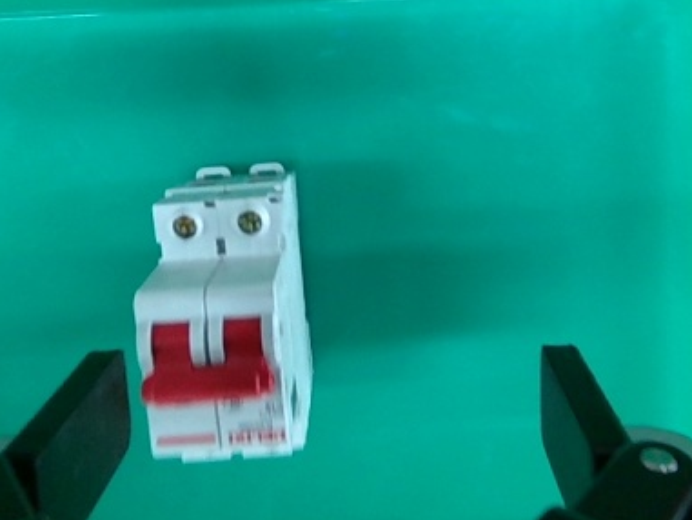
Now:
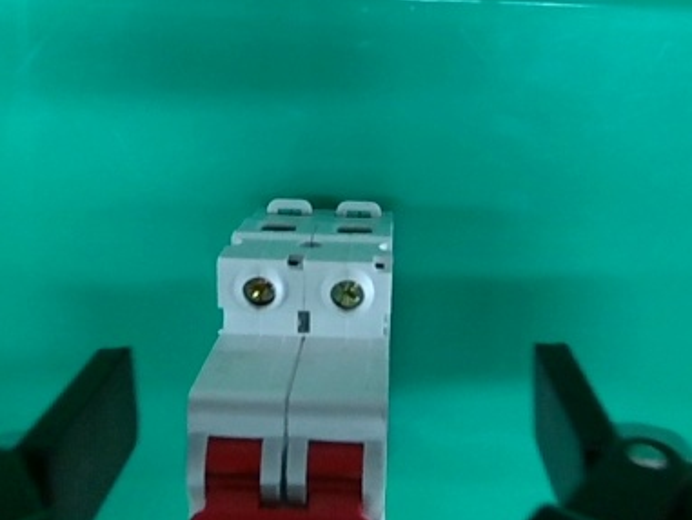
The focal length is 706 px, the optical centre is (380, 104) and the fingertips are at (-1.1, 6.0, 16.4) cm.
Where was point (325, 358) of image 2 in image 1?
[235, 266]
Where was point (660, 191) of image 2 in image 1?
[499, 134]
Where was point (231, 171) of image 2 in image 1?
[167, 152]
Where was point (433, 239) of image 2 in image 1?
[329, 190]
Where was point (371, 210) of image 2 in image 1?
[276, 168]
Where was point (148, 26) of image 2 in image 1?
[90, 45]
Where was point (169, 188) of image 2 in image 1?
[120, 170]
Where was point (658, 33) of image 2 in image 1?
[481, 12]
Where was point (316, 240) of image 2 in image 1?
[228, 189]
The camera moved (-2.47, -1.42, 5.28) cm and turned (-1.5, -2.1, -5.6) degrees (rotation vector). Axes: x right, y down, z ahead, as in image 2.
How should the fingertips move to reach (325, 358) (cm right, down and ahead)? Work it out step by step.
Match in image 1: (235, 266)
Lens distortion: small
With the camera's turn undone = (235, 266) rotated by (1.5, 2.1, 5.6) degrees = (248, 232)
Shift in y = 232 − 358 = -126 px
Pixels from centre = 232 − 104 = 128 px
Depth = (focal length × move down − pixels from centre × move ahead) ÷ shift = (706 × (-1.42) − 128 × 5.28) ÷ (-126) = (-1002.52 − 675.84) ÷ (-126) = -1678.36 ÷ (-126) = 13.3 cm
Right of the camera = (x − centre x) × depth ÷ focal length = (325 − 380) × 13.3 ÷ 706 = -1.0 cm
Down from the camera = (y − centre y) × depth ÷ focal length = (358 − 104) × 13.3 ÷ 706 = 4.8 cm
From the fingertips = (right, down, depth) − fingertips = (-1.0, 4.8, 13.3) − (-1.1, 6.0, 16.4) = (0.1, -1.2, -3.1) cm
Would closing now pinch that exact spot? maybe
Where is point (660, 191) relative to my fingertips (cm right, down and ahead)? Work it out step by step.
Match in image 1: (499, 134)
Lens distortion: small
With the camera's turn undone = (499, 134) rotated by (1.5, 2.1, 5.6) degrees = (523, 128)
Shift in x = 523 − 660 = -137 px
Pixels from centre = 523 − 380 = 143 px
Depth = (focal length × move right − pixels from centre × move ahead) ÷ shift = (706 × (-2.47) − 143 × 5.28) ÷ (-137) = (-1743.82 − 755.04) ÷ (-137) = -2498.86 ÷ (-137) = 18.2 cm
Right of the camera = (x − centre x) × depth ÷ focal length = (660 − 380) × 18.2 ÷ 706 = 7.2 cm
Down from the camera = (y − centre y) × depth ÷ focal length = (191 − 104) × 18.2 ÷ 706 = 2.2 cm
From the fingertips = (right, down, depth) − fingertips = (7.2, 2.2, 18.2) − (-1.1, 6.0, 16.4) = (8.3, -3.8, 1.8) cm
Would closing now pinch that exact spot? no
